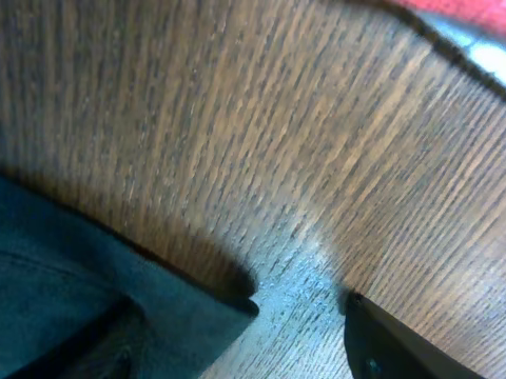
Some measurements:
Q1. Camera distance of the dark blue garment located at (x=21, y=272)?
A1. Around 85 mm

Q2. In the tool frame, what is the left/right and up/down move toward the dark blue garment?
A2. Left 56 mm and up 17 mm

